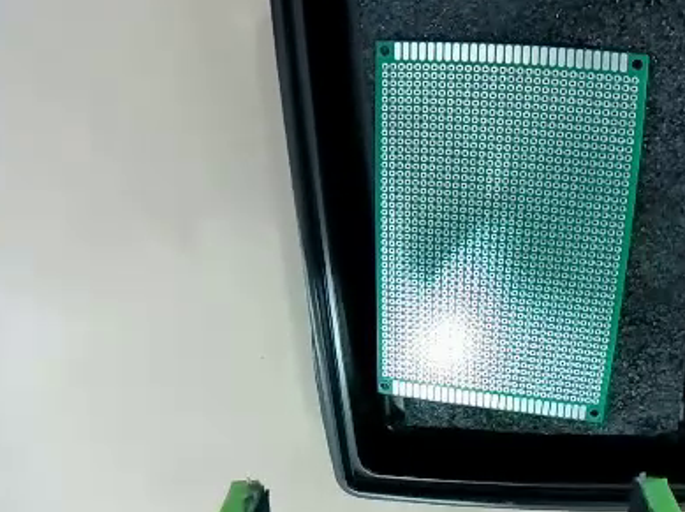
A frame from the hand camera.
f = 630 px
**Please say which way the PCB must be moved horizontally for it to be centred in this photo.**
left

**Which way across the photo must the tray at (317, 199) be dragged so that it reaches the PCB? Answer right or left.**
right

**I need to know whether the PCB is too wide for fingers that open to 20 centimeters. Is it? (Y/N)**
N

